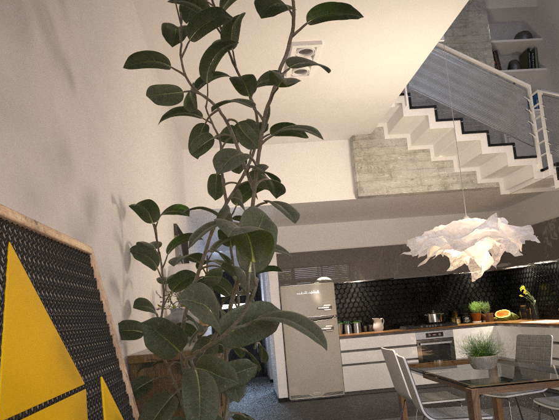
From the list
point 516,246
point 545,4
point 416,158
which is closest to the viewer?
point 516,246

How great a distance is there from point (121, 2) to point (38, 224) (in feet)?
7.91

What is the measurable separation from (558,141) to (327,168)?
107 inches

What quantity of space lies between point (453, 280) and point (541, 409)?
3.24 meters

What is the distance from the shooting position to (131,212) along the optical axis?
310cm

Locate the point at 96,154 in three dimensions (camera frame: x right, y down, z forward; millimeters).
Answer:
(-801, -244, 2393)

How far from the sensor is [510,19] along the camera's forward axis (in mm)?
8349

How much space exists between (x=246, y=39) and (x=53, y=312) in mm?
3642

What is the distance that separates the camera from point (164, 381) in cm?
262

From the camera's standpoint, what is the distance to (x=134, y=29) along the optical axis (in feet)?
12.5

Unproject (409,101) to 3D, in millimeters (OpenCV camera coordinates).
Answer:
(1518, -1258, 6484)

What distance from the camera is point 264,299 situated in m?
10.6

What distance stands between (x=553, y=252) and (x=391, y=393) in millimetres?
2982

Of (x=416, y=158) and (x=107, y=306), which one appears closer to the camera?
(x=107, y=306)

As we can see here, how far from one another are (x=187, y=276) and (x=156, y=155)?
1.94 m

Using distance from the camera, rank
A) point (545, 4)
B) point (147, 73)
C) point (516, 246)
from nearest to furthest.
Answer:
point (147, 73), point (516, 246), point (545, 4)

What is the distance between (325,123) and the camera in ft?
22.1

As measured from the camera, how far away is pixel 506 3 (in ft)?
26.3

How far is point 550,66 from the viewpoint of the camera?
7765 mm

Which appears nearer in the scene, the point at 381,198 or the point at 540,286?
the point at 381,198

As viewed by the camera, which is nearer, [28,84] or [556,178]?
[28,84]

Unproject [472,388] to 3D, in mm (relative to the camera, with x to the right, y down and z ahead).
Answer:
(1304, 1205, 3619)

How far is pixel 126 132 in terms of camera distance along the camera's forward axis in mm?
3186
